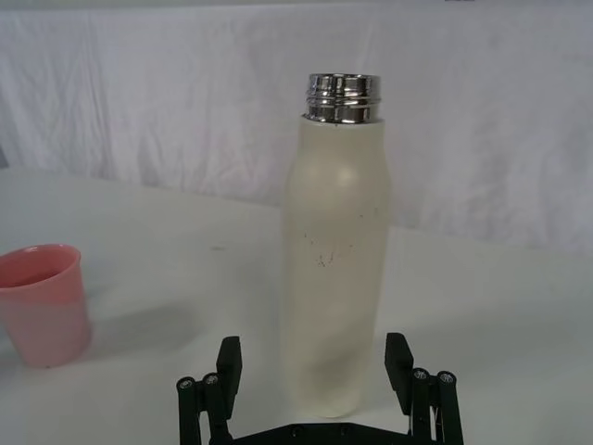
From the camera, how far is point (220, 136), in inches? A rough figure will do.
26 inches

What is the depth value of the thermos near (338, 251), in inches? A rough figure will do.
8 inches

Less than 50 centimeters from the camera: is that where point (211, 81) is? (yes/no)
No

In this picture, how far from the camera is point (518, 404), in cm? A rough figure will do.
27 centimeters

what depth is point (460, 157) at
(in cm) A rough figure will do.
55 centimeters

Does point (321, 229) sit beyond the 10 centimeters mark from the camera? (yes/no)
Yes

